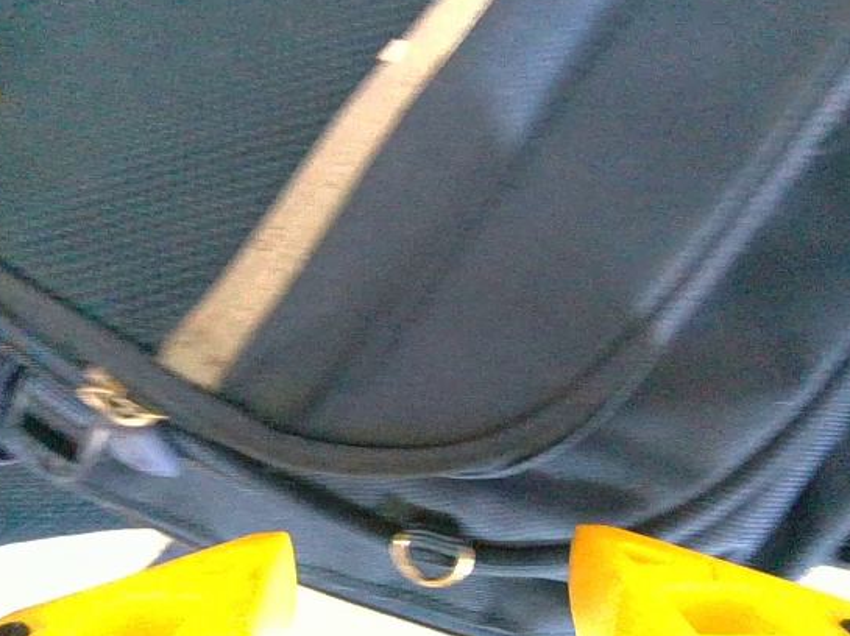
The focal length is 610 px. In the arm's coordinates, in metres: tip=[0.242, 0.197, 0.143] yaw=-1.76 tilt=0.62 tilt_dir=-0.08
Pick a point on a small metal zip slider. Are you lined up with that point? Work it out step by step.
Small metal zip slider: at (102, 395)
Spot straight below the gripper: (446, 531)
Offset right in the image ≈ -0.060 m
Offset up in the image ≈ 0.026 m
Image right, in the arm's axes = (cos(yaw), sin(yaw)) = (cos(-1.76), sin(-1.76)) = (-0.188, -0.982)
Image up, in the arm's axes = (-sin(yaw), cos(yaw)) = (0.982, -0.188)
Move = offset right × image right + offset up × image up = -0.060 × (-0.188, -0.982) + 0.026 × (0.982, -0.188) = (0.037, 0.054) m
New position = tip + move = (0.242, 0.197) + (0.037, 0.054) = (0.279, 0.251) m
Length of the move = √(0.037² + 0.054²) = 0.065 m
Lined up (within 0.02 m)? 0.065 ≥ 0.02, so no
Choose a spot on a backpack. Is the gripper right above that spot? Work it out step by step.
Backpack: at (420, 265)
Spot straight below the gripper: (446, 531)
Offset right in the image ≈ -0.002 m
Offset up in the image ≈ 0.046 m
Image right, in the arm's axes = (cos(yaw), sin(yaw)) = (cos(-1.76), sin(-1.76)) = (-0.188, -0.982)
Image up, in the arm's axes = (-sin(yaw), cos(yaw)) = (0.982, -0.188)
Move = offset right × image right + offset up × image up = -0.002 × (-0.188, -0.982) + 0.046 × (0.982, -0.188) = (0.046, -0.007) m
New position = tip + move = (0.242, 0.197) + (0.046, -0.007) = (0.288, 0.190) m
Length of the move = √(0.046² + (-0.007)²) = 0.047 m
Lined up (within 0.02 m)? 0.047 ≥ 0.02, so no
